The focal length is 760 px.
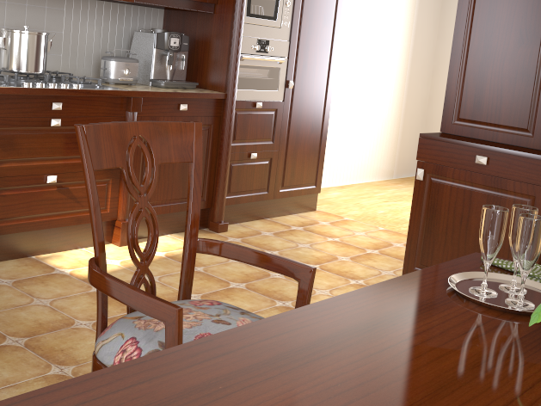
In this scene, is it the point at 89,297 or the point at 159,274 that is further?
the point at 159,274

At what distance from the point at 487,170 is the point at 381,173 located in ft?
12.2

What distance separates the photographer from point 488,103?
336 centimetres

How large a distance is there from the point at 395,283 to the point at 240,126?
3311mm

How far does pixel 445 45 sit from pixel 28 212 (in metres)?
4.78

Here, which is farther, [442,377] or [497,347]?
[497,347]

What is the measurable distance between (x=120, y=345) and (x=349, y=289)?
2.35 metres

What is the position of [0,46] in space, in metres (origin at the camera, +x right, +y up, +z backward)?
(-1.29, 0.75, -3.59)

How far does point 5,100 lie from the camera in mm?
3345

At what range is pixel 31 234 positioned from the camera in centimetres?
363

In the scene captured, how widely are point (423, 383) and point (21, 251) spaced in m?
3.02

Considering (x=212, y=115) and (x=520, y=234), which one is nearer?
(x=520, y=234)

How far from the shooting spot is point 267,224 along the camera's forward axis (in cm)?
480

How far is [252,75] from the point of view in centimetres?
451

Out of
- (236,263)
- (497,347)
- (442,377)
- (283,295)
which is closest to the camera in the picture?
(442,377)

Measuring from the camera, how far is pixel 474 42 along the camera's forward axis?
3.37 meters

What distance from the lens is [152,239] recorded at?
5.29 ft

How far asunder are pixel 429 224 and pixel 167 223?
155 cm

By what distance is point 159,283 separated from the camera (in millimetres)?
3483

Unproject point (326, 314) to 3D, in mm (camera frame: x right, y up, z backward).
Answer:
(81, -159, -1109)

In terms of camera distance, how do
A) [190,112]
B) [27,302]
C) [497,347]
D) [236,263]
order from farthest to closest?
[190,112], [236,263], [27,302], [497,347]

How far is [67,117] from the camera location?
3605 millimetres

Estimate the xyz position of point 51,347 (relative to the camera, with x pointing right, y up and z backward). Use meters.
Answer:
(-0.76, -0.50, -2.70)
